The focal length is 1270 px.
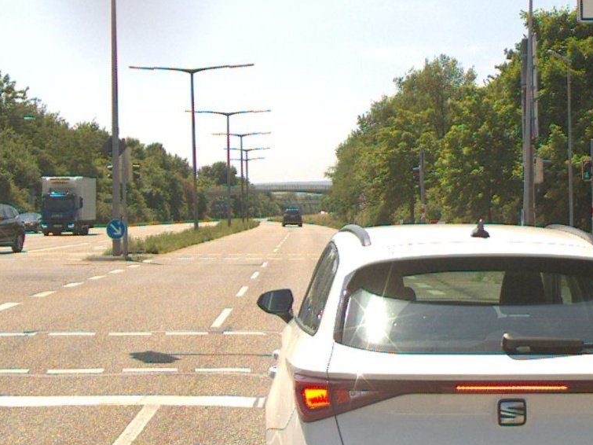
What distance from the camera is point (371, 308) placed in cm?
467

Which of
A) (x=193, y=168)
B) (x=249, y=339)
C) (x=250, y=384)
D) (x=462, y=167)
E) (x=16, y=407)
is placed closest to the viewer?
(x=16, y=407)

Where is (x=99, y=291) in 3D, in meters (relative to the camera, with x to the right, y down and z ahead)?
(-3.72, 1.24, 24.17)

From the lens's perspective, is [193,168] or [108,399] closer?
[108,399]

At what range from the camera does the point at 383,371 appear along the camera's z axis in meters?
4.28

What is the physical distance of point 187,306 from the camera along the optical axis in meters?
20.2

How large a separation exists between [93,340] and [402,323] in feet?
36.9

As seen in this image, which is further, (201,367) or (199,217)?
(199,217)

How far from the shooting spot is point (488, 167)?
2501 inches

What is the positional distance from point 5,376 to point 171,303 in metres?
9.50

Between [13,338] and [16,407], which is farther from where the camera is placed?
[13,338]

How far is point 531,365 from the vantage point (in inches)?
168

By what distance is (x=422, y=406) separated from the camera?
427cm

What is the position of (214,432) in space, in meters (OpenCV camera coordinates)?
(-0.57, 1.40, 8.91)

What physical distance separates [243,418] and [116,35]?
31940 mm

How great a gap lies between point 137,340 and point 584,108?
154 ft

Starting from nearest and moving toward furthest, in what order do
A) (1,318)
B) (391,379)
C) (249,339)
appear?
(391,379) < (249,339) < (1,318)

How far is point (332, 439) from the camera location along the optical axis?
4.32 meters

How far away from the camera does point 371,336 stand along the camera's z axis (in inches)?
172

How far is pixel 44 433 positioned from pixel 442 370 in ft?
16.9

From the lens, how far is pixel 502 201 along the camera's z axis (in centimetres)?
6309

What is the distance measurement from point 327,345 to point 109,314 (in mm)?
14325

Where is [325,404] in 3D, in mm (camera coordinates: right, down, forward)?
(102, 609, 4454)
